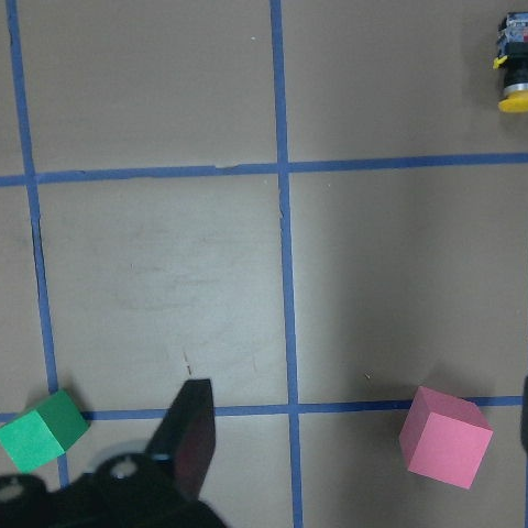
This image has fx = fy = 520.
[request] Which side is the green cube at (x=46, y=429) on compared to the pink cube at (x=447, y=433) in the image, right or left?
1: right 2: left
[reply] 2
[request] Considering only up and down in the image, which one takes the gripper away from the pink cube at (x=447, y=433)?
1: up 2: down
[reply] 1
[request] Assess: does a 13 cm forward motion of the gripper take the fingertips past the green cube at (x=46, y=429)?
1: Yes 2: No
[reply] 2
